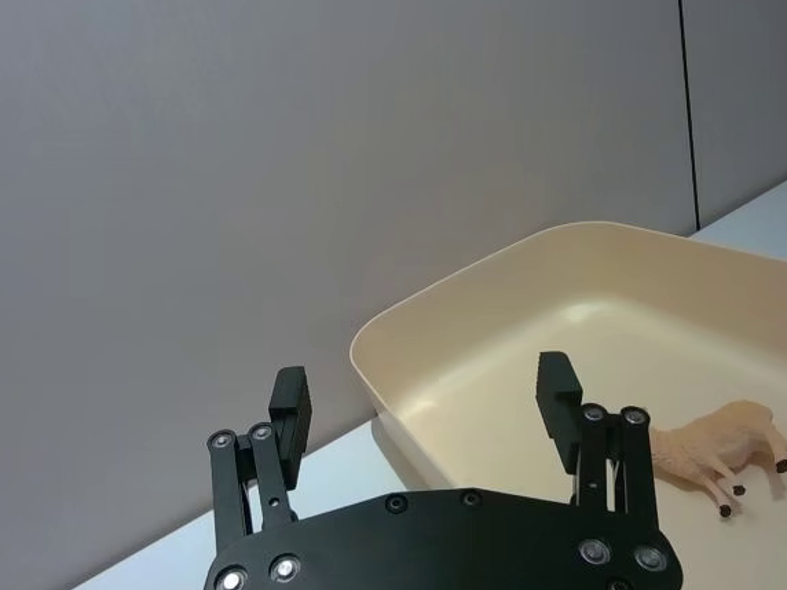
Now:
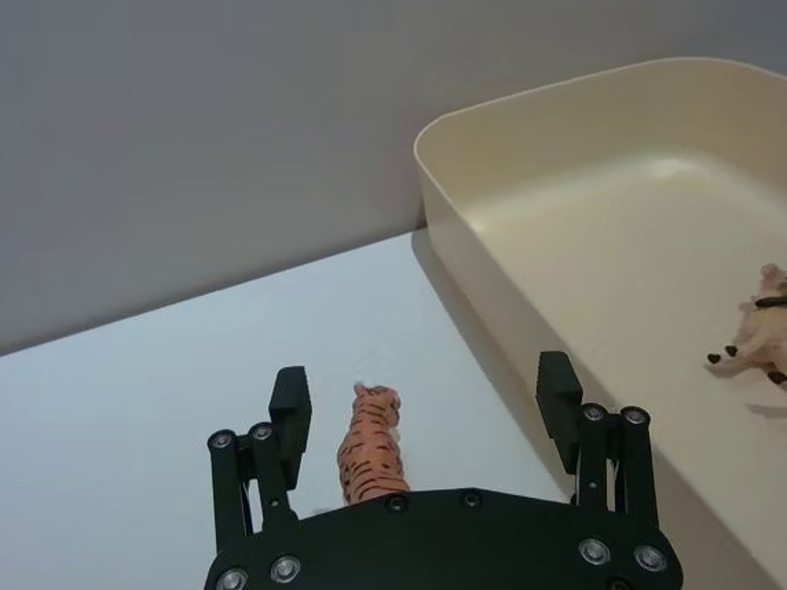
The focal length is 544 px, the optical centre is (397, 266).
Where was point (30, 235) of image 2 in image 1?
[22, 501]
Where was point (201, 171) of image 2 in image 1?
[171, 409]
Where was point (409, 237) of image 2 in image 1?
[369, 425]
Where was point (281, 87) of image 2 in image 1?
[229, 326]
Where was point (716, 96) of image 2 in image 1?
[599, 249]
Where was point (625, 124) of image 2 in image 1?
[533, 285]
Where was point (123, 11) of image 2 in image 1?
[92, 300]
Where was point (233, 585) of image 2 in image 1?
on the gripper
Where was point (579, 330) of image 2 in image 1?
[523, 485]
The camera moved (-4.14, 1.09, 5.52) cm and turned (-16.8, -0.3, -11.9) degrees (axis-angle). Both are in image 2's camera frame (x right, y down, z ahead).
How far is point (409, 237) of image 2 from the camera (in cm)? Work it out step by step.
Match in image 1: (369, 425)
Lens distortion: small
Corrected for the turn = (369, 425) rotated by (16.8, 0.3, 11.9) degrees = (358, 254)
Parallax in x = 358 - 409 = -51 px
Pixels from centre = 358 - 397 = -39 px
Depth = (focal length * move right - pixels from centre * move ahead) / parallax = (544 * (-4.14) - (-39) * 5.52) / (-51) = (-2252.16 - (-215.28)) / (-51) = -2036.88 / (-51) = 39.9 cm
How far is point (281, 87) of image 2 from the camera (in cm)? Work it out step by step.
Match in image 1: (229, 326)
Lens distortion: small
Corrected for the turn = (229, 326) rotated by (16.8, 0.3, 11.9) degrees = (237, 130)
Parallax in x = 237 - 281 = -44 px
Pixels from centre = 237 - 397 = -160 px
Depth = (focal length * move right - pixels from centre * move ahead) / parallax = (544 * (-4.14) - (-160) * 5.52) / (-44) = (-2252.16 - (-883.2)) / (-44) = -1368.96 / (-44) = 31.1 cm
